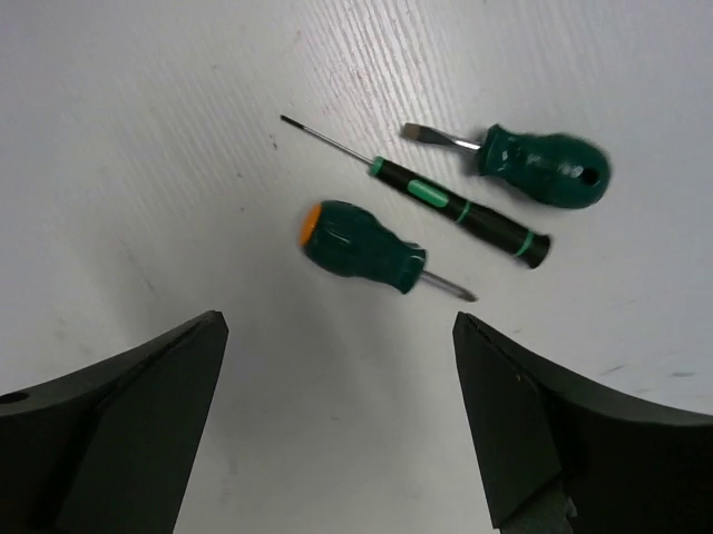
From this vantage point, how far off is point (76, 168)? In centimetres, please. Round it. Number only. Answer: 21
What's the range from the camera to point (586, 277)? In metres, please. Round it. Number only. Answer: 0.24
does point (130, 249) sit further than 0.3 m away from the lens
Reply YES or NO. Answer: NO.
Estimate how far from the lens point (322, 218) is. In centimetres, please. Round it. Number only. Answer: 19
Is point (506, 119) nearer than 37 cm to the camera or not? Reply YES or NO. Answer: YES.
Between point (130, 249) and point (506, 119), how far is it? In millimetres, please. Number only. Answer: 200
